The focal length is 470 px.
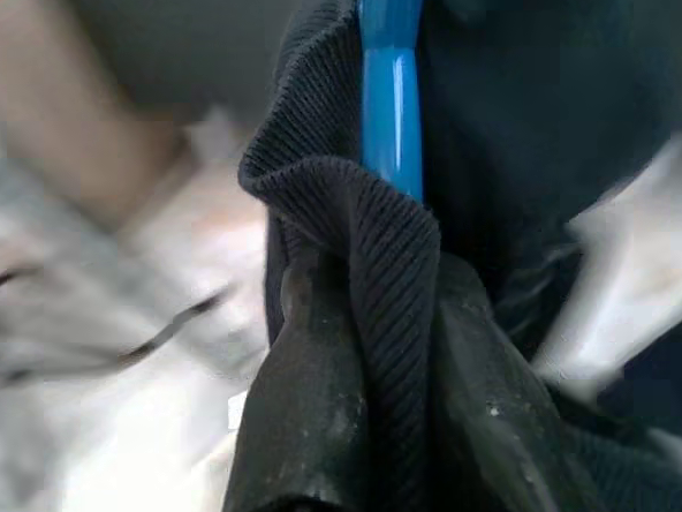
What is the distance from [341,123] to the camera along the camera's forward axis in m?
0.09

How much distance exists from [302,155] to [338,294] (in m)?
0.03

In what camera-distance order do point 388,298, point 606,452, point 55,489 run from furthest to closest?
point 55,489 > point 606,452 > point 388,298

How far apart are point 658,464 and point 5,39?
42.99 inches

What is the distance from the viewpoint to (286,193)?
7.4 cm

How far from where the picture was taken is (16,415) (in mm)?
868

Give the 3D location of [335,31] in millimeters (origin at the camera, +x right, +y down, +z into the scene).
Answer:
(-1, -43, 89)

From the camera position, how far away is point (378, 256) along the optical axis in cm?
6.1

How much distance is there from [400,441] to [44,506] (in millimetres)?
950

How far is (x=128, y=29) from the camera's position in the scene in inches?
31.86

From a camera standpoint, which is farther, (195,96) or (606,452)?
(195,96)

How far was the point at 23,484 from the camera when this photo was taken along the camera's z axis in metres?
0.79

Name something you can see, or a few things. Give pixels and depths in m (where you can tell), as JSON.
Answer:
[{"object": "blue hanger", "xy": [391, 90]}, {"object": "dark ribbed garment", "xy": [362, 239], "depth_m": 0.062}]

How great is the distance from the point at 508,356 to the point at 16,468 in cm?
101.4

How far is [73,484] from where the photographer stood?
78.5cm

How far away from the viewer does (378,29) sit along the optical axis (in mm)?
85

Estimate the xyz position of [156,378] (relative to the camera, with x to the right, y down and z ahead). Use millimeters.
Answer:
(-347, 231, 879)

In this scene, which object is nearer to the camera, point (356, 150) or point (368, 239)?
point (368, 239)
